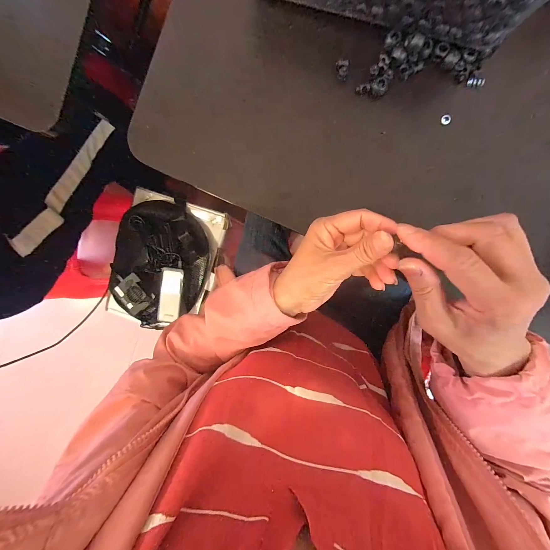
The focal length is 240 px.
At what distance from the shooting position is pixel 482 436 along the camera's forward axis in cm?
23.2

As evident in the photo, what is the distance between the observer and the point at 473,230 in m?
0.170

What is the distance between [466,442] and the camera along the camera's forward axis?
0.746 ft

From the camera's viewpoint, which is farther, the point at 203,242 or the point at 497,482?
the point at 203,242

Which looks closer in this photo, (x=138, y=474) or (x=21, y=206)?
(x=138, y=474)

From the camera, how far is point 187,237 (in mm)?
570

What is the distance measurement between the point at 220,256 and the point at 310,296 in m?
0.410

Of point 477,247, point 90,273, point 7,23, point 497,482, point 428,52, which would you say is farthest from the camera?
point 90,273

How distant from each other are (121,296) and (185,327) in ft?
1.119

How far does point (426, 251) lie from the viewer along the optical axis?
0.173m

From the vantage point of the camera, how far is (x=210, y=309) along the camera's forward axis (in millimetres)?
283

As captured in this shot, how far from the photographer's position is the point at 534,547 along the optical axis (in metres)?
0.165

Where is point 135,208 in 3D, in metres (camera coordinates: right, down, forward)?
(-0.319, -0.152, 0.560)

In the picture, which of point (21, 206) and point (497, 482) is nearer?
point (497, 482)

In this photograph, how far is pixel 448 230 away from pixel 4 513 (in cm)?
33.5

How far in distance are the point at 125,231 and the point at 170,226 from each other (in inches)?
4.41

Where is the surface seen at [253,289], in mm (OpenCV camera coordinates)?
(-22, 15, 251)

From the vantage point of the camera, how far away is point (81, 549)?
13.9cm

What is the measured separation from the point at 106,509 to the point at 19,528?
4.3 centimetres

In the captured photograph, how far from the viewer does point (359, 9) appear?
0.236 m

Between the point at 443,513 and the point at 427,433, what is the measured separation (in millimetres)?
69

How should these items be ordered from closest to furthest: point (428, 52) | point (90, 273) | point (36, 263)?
point (428, 52) → point (36, 263) → point (90, 273)

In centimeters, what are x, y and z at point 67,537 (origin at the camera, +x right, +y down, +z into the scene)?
(-11.9, 15.0, 14.0)
